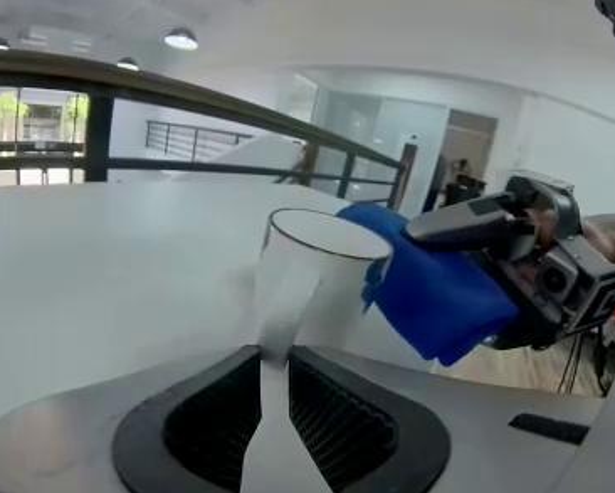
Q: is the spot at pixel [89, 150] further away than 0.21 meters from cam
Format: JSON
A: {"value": true}
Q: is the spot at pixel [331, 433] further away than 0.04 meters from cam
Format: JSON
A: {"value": true}
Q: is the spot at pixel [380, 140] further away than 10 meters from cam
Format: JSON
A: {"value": false}
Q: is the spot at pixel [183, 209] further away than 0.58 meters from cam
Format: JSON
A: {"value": false}
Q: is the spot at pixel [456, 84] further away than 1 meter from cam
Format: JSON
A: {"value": true}
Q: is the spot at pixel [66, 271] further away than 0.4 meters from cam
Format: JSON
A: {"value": false}
